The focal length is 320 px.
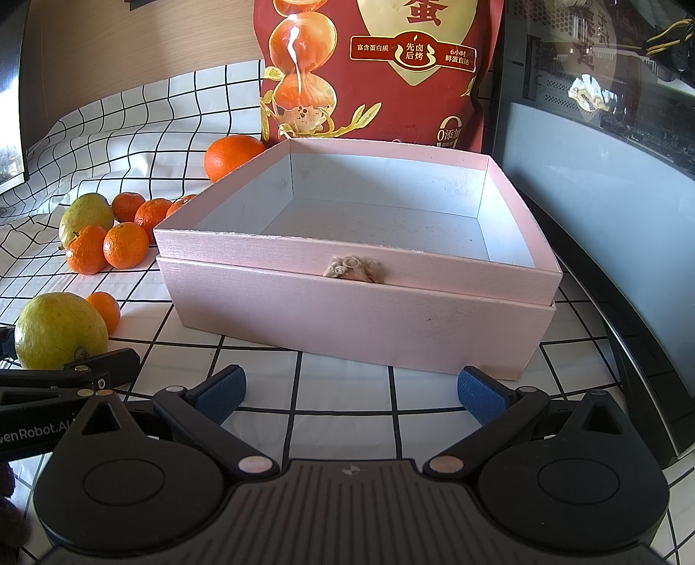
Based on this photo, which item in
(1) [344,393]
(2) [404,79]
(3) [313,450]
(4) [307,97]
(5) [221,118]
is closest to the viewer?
(3) [313,450]

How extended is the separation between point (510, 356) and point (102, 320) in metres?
0.211

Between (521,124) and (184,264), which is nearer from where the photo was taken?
(184,264)

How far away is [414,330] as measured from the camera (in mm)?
142

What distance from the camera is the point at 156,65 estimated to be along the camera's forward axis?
0.314 m

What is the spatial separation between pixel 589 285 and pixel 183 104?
0.503 metres

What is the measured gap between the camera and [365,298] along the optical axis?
0.450 ft

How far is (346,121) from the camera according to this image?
0.918ft

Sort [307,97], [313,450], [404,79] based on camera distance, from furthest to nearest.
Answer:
1. [307,97]
2. [404,79]
3. [313,450]

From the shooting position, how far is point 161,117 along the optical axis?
0.362 meters

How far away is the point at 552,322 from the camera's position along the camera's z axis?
18.3 cm

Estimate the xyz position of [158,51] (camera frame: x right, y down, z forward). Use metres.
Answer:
(-0.273, -0.343, 0.300)

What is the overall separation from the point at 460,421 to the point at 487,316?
50 millimetres

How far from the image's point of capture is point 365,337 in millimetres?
151

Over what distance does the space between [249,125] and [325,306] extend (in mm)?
351

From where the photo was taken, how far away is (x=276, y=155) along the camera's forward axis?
0.263 m

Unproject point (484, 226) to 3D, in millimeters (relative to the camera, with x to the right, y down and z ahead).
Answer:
(117, -59, 265)

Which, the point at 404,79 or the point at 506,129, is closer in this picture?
the point at 404,79

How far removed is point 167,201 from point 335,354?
0.224 meters

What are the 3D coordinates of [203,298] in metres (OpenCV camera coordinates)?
(-0.079, 0.003, 0.161)

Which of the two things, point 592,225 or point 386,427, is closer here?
point 386,427

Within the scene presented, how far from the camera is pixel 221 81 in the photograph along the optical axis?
1.107ft

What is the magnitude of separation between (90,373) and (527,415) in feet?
0.495
